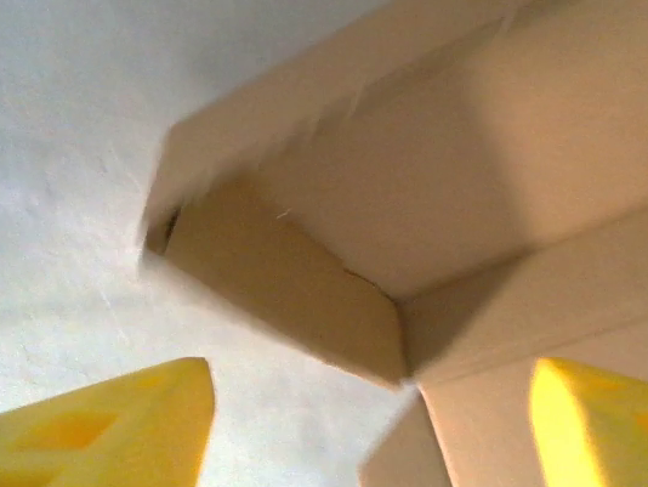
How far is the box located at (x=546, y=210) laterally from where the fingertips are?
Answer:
Looks like 7.0 cm to the right.
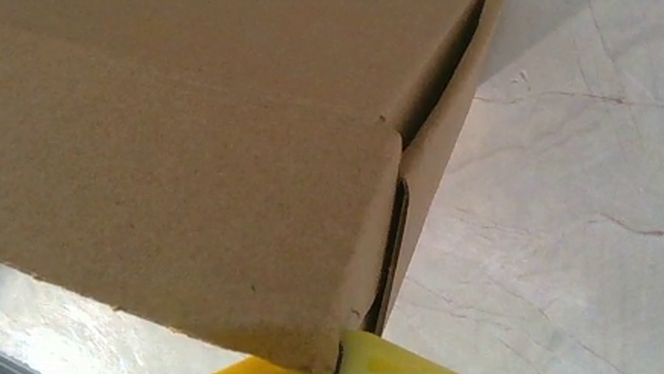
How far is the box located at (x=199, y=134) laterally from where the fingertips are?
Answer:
Looks like 2.3 cm to the left.
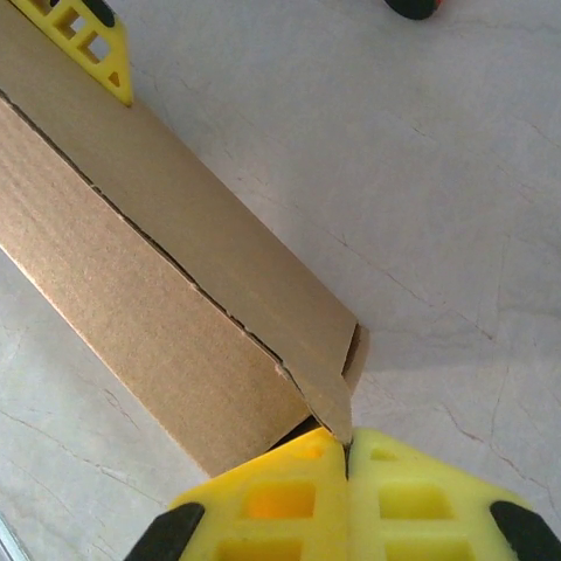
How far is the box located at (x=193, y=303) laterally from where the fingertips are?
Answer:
Looks like 3.6 cm to the left.
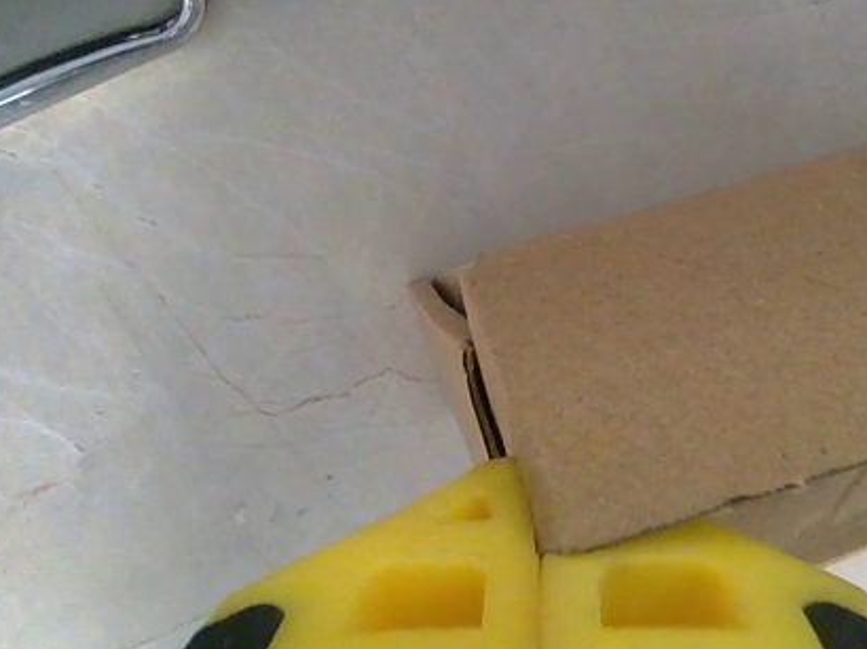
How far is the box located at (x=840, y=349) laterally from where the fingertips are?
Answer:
Looks like 3.3 cm to the right.
